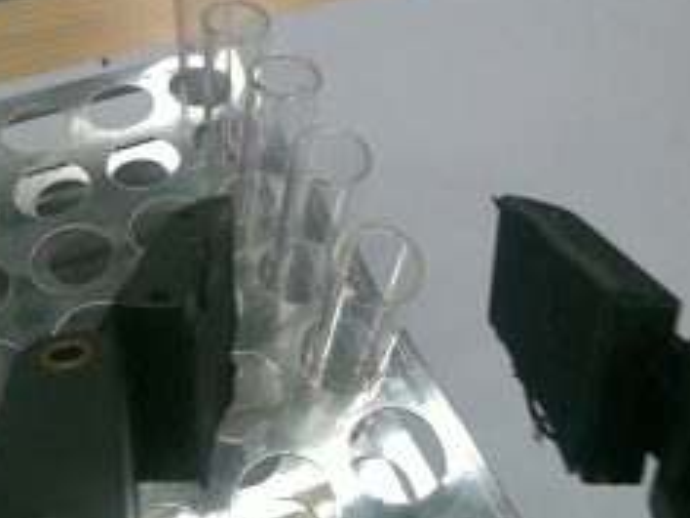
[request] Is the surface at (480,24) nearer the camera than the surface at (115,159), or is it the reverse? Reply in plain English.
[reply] The surface at (115,159) sits closer.
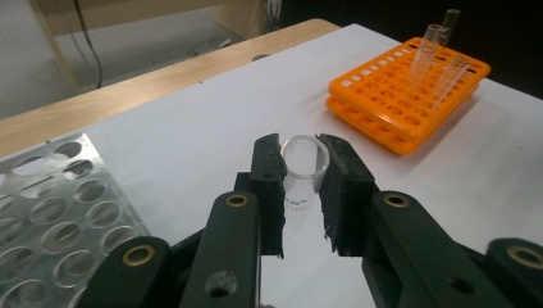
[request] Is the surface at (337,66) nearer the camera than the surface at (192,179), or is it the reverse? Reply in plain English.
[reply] The surface at (192,179) sits closer.
